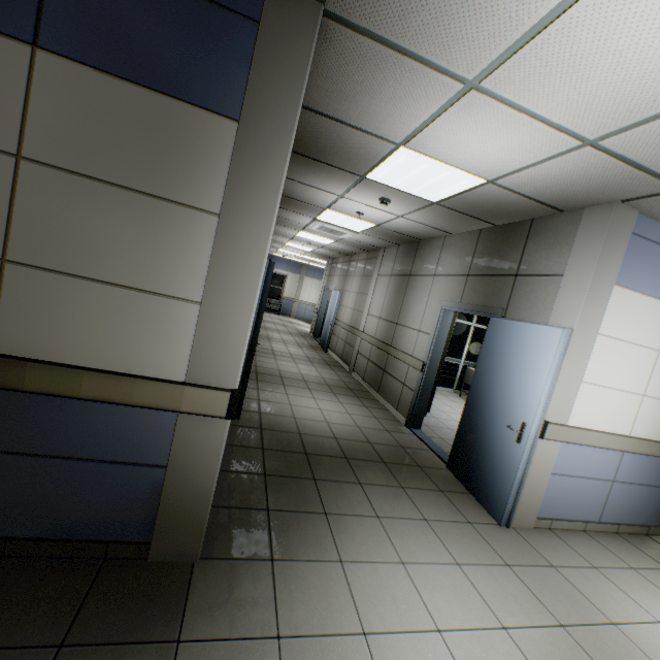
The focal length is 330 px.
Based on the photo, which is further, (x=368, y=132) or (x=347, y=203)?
(x=347, y=203)

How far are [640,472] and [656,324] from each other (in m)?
1.71

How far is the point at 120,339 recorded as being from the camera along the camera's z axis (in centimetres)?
180

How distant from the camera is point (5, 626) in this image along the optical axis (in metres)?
1.51

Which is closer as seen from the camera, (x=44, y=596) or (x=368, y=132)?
(x=44, y=596)

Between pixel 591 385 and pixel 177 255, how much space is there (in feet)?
12.9

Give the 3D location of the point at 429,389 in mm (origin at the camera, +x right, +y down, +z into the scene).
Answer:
(1641, 978, 5441)

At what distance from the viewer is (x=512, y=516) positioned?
10.6 ft

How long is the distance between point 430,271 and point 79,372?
5.36 metres

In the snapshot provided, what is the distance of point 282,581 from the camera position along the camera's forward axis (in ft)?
6.87

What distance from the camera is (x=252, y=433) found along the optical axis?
396 cm

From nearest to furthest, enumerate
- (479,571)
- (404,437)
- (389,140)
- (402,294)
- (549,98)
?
(549,98)
(479,571)
(389,140)
(404,437)
(402,294)

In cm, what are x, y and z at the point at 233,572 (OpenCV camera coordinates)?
(-60, 152, 207)

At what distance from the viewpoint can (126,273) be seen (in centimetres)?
176

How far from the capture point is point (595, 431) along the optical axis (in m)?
3.39

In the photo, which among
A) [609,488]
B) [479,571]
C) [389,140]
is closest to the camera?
[479,571]

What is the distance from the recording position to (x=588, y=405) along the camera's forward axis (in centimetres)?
338

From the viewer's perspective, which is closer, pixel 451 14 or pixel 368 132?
pixel 451 14

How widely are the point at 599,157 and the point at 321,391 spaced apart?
512cm

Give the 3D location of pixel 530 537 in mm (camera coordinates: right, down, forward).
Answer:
(1974, 2045, 3248)

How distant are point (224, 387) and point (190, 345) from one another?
0.31m

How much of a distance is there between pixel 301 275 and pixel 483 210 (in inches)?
641

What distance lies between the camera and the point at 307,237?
9.54 meters
